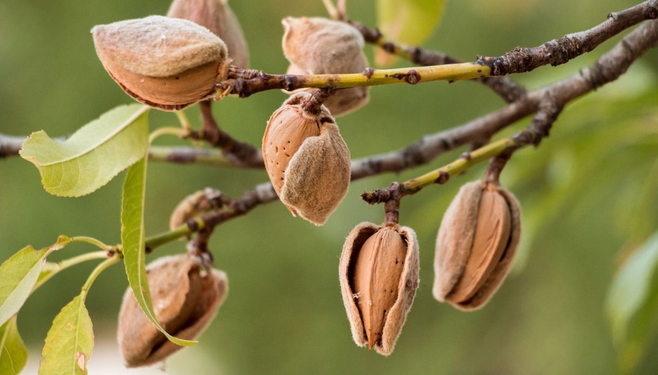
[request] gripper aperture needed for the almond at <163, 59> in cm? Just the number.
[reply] 2.4
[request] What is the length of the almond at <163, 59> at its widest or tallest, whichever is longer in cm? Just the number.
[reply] 3.7
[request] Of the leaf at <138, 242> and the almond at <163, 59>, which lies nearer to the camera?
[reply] almond
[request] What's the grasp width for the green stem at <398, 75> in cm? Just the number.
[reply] 0.3
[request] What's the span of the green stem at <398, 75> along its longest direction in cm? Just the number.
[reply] 5.1
